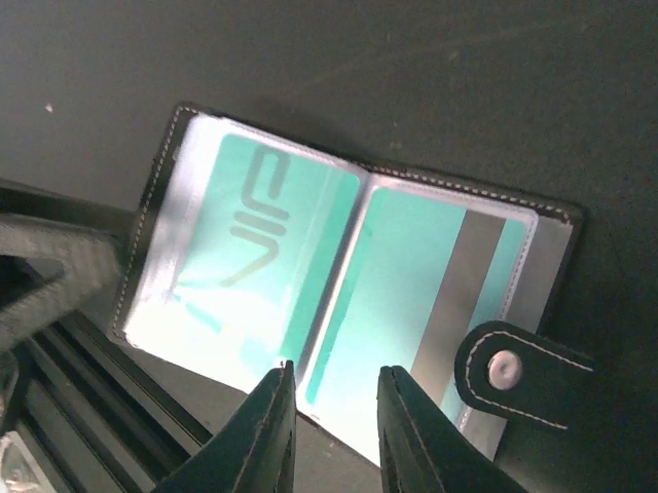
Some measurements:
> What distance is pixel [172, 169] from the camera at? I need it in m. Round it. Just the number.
0.15
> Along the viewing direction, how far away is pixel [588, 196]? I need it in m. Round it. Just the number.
0.12
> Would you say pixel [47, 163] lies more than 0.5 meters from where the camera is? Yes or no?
no
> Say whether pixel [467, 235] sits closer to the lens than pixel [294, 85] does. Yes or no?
yes
